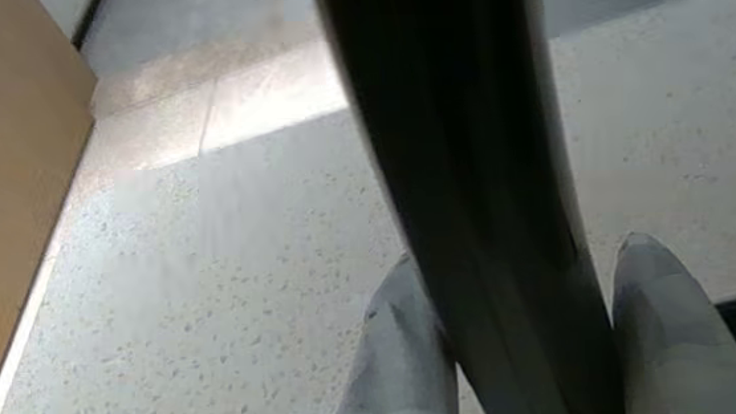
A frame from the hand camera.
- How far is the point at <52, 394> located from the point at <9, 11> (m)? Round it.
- 2.5 m
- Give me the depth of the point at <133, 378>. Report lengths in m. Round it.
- 0.4 m
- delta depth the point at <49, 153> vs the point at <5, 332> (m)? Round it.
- 0.5 m
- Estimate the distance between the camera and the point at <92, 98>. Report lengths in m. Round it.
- 3.0 m
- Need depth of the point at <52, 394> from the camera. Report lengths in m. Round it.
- 0.4 m
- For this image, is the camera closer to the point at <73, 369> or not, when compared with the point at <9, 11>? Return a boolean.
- true
